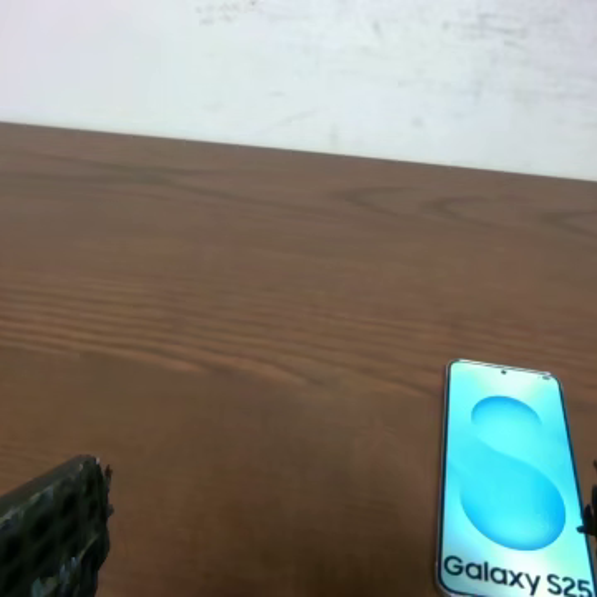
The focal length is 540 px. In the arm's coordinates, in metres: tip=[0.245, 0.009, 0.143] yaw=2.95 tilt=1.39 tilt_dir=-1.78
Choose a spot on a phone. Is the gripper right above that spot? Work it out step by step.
Phone: pixel (513, 544)
Going straight down, the gripper lands: below the picture
Offset right in the picture ~ 0.088 m
Offset up in the picture ~ 0.073 m
Picture right, in the arm's axes = (cos(yaw), sin(yaw)) = (cos(2.95), sin(2.95)) = (-0.982, 0.190)
Picture up, in the arm's axes = (-sin(yaw), cos(yaw)) = (-0.190, -0.982)
Move = offset right * picture right + offset up * picture up = 0.088 * (-0.982, 0.190) + 0.073 * (-0.190, -0.982) = (-0.100, -0.055) m
Target = tip + move = (0.245, 0.009) + (-0.100, -0.055) = (0.145, -0.046) m
Length of the move = sqrt((-0.100)**2 + (-0.055)**2) = 0.114 m
Lined up (within 0.02 m)? 0.114 >= 0.02, so no
